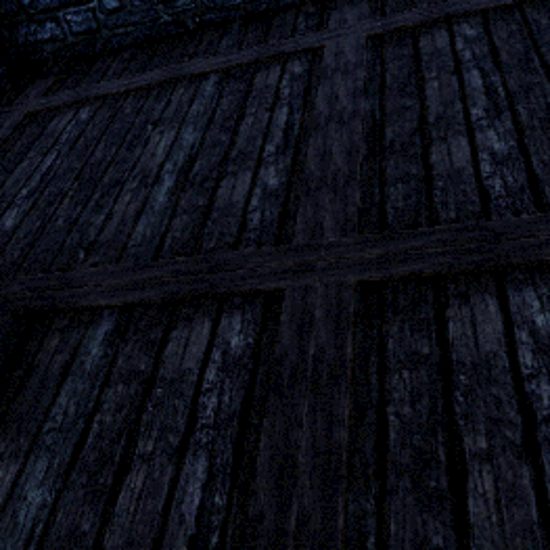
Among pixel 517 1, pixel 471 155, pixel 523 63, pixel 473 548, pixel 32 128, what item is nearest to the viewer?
pixel 473 548

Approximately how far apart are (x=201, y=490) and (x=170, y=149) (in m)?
2.94

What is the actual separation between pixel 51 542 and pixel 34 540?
7 centimetres

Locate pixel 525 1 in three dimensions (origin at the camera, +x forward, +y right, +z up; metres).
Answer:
(5.22, 1.68, 1.87)

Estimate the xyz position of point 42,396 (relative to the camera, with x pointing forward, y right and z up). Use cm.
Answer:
(288, -106, -56)

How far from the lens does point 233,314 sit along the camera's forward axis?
3.08 meters

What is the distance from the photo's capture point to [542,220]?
123 inches

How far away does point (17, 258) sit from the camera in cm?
395

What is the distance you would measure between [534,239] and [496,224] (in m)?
0.19

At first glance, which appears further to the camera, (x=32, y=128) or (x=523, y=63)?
(x=32, y=128)

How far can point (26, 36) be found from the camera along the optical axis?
7.03 meters

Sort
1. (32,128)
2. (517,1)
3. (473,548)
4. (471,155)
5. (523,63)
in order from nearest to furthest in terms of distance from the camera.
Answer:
(473,548), (471,155), (523,63), (517,1), (32,128)

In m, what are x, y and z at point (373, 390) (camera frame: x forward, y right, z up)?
(2.56, 0.35, -0.44)

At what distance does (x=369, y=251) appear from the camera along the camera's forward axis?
320 cm

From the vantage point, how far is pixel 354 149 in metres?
4.02

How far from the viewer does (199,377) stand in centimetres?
281

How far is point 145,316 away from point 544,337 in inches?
67.2

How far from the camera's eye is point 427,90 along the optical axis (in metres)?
4.48

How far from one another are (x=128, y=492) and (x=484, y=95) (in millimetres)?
3139

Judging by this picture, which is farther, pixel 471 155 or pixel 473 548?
pixel 471 155

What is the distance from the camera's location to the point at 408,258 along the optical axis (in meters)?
3.10

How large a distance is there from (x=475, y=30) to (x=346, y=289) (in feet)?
9.38
